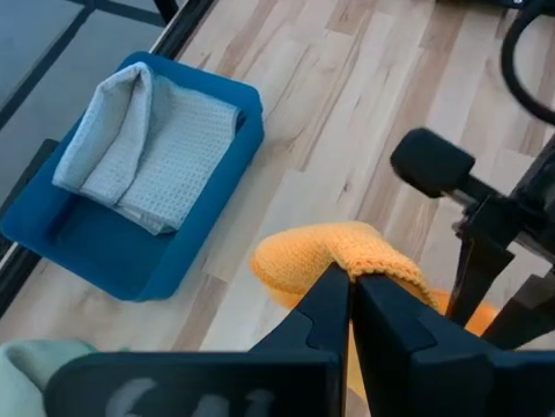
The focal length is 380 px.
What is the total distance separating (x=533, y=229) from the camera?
0.590ft

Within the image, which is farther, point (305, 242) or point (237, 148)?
point (237, 148)

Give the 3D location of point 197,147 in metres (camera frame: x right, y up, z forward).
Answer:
(-0.095, 0.072, 0.459)

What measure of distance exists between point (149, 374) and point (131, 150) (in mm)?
457

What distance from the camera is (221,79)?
0.426 meters

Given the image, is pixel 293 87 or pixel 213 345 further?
pixel 293 87

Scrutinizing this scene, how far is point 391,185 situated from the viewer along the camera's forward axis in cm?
41.1

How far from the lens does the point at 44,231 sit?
45.0 centimetres

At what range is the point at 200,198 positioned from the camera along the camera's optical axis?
37.6 cm

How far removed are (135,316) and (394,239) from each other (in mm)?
288

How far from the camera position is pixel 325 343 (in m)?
0.060

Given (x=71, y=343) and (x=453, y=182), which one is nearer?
(x=453, y=182)

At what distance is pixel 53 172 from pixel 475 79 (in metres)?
0.505

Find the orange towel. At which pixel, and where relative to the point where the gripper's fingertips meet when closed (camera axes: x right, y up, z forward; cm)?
(337, 251), offset (-0.3, 0.8, -0.4)

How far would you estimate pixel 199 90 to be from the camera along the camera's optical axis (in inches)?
18.26

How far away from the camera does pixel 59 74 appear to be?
5.942 feet

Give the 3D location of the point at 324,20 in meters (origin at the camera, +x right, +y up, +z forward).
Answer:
(0.067, 0.264, 0.522)

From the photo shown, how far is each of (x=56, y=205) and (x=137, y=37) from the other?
1.627 m
